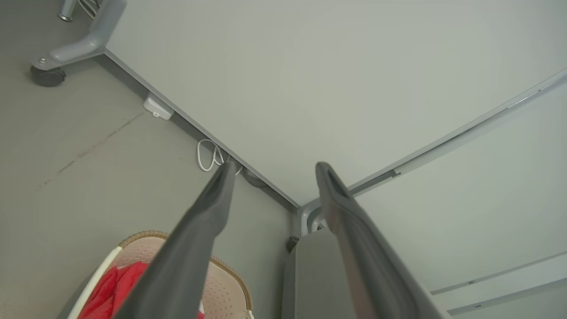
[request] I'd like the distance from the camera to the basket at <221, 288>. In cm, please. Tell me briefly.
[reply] Estimated at 46.9 cm.
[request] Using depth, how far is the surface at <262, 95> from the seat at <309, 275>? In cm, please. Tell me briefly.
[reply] Estimated: 55.4 cm.
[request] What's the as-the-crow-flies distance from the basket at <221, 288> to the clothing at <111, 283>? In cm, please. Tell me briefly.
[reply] Close to 20.9 cm.
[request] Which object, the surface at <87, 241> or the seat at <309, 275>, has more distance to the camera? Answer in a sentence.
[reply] The seat at <309, 275> sits farther back.
